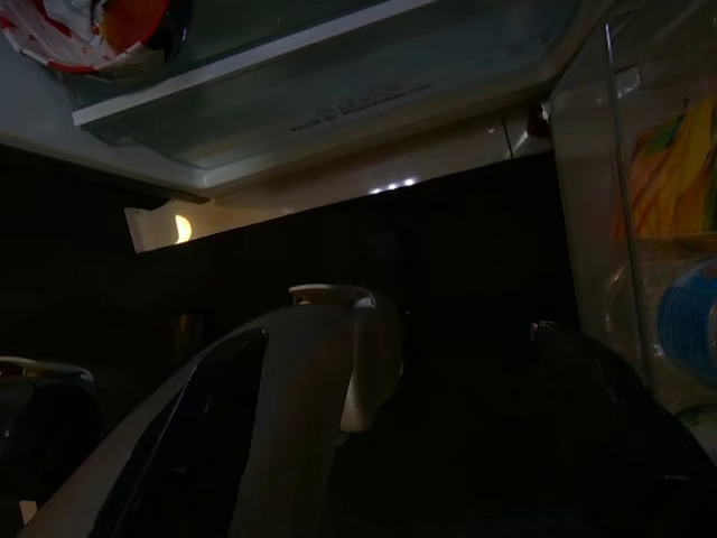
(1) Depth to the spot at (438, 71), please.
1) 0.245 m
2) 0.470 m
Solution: 2
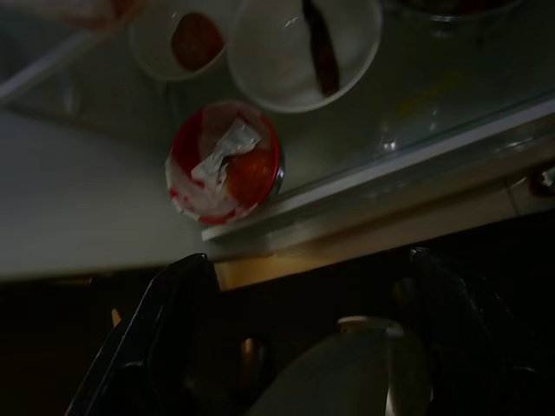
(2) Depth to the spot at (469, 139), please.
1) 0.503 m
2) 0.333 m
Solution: 2
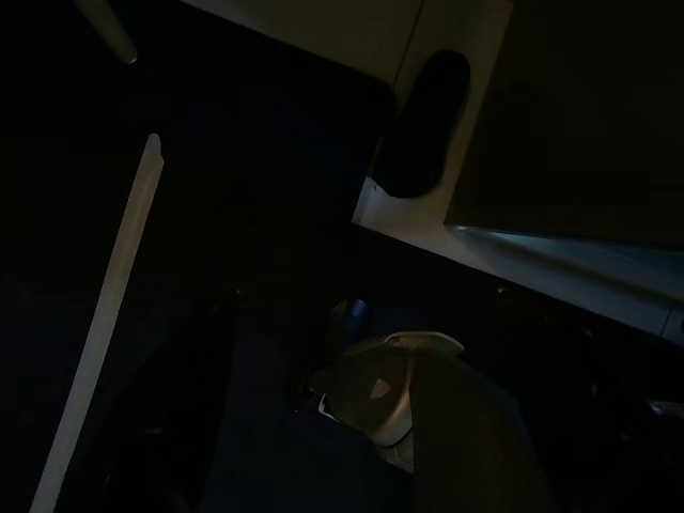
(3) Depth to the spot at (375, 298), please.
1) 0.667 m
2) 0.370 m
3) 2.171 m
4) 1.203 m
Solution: 1
